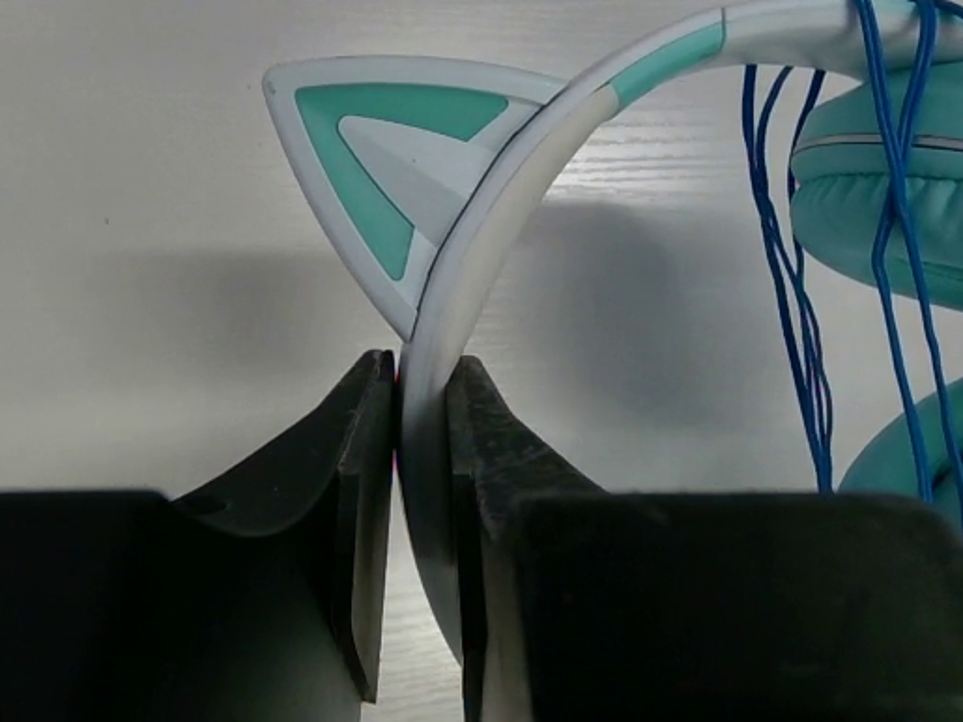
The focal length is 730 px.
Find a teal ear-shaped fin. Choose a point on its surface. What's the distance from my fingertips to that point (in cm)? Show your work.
Where the fingertips would meet: pixel (421, 367), depth: about 14.9 cm
Teal ear-shaped fin: pixel (393, 137), depth: about 12.4 cm
Forward = object depth - fingertip depth = 12.4 - 14.9 = -2.5 cm
Right of the fingertips: about -0.4 cm
Down from the fingertips: about -4.1 cm
Total distance = sqrt(forward^2 + right^2 + down^2) = sqrt((-2.5)^2 + (-0.4)^2 + (-4.1)^2) = 4.8 cm
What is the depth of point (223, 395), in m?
0.222
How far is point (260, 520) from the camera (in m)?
0.068
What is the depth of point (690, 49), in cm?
12.9
